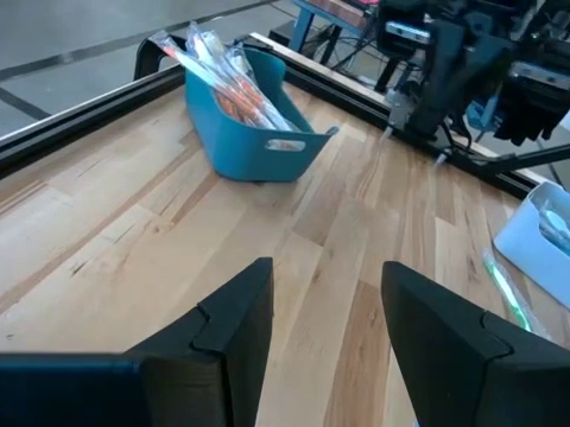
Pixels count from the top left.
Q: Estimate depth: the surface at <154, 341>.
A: about 6.4 cm
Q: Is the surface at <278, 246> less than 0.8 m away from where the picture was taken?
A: yes
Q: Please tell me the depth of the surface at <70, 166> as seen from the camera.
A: about 36.4 cm
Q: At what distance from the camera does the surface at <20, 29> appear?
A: about 221.9 cm
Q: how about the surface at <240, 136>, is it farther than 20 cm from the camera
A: yes
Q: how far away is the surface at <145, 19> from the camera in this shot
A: about 298.2 cm
